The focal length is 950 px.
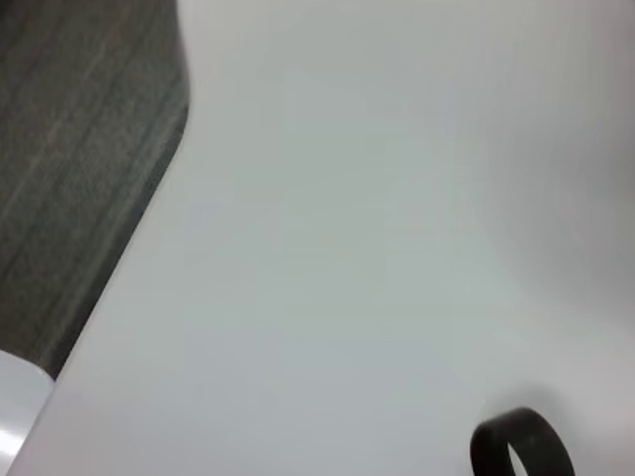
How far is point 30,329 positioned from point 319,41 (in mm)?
821

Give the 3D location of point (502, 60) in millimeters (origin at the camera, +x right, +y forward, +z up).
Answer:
(56, 292, 53)

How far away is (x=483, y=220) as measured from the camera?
270 millimetres

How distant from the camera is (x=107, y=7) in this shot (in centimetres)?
120.8

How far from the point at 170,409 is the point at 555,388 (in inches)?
3.97

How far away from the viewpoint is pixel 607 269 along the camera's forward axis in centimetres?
26.8

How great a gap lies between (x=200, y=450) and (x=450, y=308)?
0.08m

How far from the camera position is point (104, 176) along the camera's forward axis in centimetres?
111.4

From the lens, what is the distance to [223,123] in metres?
0.27

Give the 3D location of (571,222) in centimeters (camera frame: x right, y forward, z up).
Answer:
(7.2, 27.3, 0.4)

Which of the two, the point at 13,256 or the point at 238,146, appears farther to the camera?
the point at 13,256

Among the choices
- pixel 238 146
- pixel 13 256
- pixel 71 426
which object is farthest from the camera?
pixel 13 256

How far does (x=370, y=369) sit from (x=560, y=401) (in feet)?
0.17

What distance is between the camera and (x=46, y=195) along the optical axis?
1.09 m

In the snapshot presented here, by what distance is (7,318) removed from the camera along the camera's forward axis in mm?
1032

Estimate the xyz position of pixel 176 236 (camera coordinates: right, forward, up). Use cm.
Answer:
(-3.8, 25.8, 0.0)

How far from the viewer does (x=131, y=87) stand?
45.93 inches

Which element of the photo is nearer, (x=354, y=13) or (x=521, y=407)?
(x=521, y=407)

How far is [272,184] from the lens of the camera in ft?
0.88

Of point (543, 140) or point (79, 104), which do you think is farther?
point (79, 104)

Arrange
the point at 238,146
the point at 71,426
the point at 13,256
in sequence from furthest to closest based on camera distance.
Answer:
1. the point at 13,256
2. the point at 238,146
3. the point at 71,426

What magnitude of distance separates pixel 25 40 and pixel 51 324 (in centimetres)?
36.9

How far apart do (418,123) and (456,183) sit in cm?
2.1
